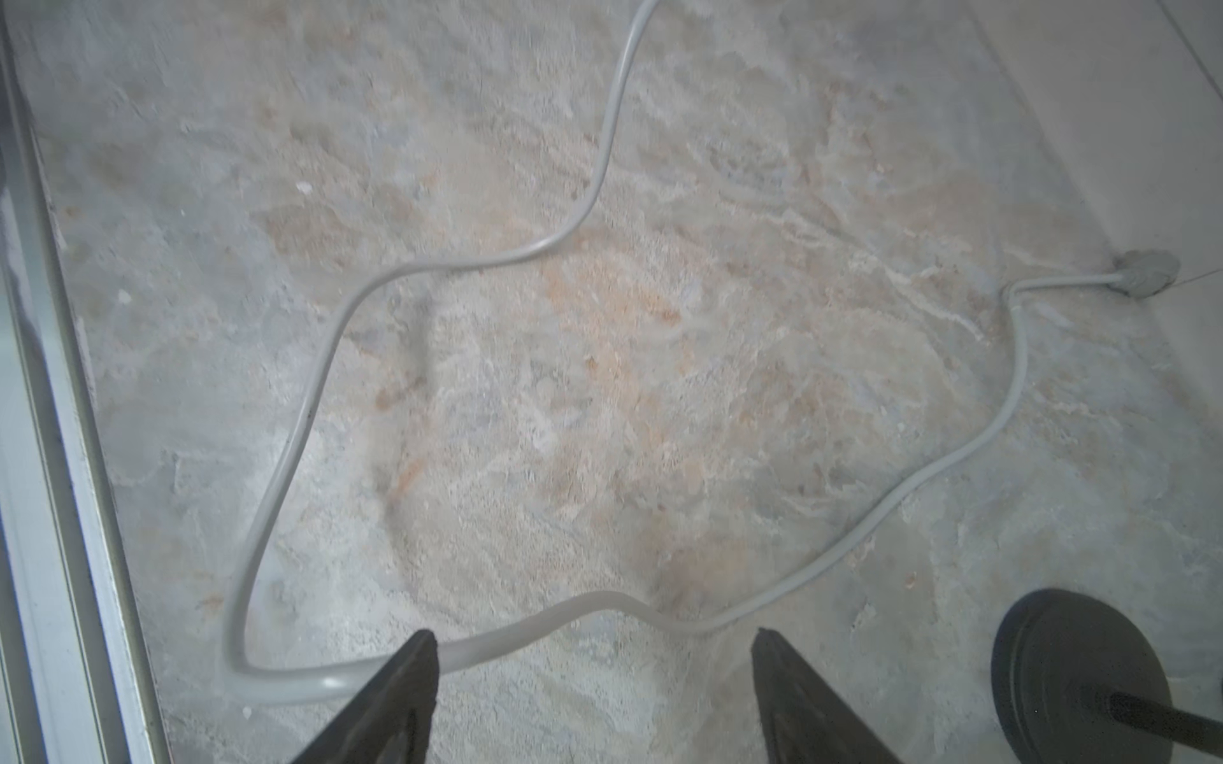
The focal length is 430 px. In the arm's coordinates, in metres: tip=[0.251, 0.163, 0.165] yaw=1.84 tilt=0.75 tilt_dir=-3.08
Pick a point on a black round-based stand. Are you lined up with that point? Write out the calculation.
Black round-based stand: pixel (1080, 682)
Where the gripper would land if lowered straight down: (545, 572)
Error right in the image: about 0.319 m
Error up in the image: about -0.058 m
Image right, in the arm's axes = (cos(yaw), sin(yaw)) = (cos(1.84), sin(1.84)) = (-0.266, 0.964)
Image up, in the arm's axes = (-sin(yaw), cos(yaw)) = (-0.964, -0.266)
Move = error right * image right + error up * image up = 0.319 * (-0.266, 0.964) + (-0.058) * (-0.964, -0.266) = (-0.029, 0.323) m
Target = tip + move = (0.251, 0.163) + (-0.029, 0.323) = (0.222, 0.486) m
Length of the move = sqrt((-0.029)^2 + 0.323^2) = 0.324 m
Lined up (within 0.02 m)? 0.324 >= 0.02, so no
